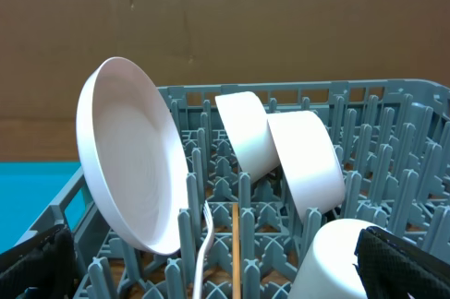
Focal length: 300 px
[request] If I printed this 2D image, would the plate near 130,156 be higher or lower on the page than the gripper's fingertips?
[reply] higher
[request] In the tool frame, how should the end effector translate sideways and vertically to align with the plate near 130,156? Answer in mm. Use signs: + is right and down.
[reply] (-83, 71)
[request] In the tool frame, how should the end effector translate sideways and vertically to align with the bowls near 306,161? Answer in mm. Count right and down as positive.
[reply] (78, 60)
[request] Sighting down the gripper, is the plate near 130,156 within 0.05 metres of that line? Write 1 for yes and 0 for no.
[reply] 0
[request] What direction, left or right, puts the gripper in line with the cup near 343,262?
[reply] right
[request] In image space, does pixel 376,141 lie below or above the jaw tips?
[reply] above
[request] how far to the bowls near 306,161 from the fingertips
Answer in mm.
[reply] 184
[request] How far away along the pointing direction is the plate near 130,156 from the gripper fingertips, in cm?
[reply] 18.0
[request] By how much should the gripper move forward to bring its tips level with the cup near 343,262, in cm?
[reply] 4.7
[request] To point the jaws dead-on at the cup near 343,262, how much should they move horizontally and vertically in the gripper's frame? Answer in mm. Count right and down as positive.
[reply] (69, 62)
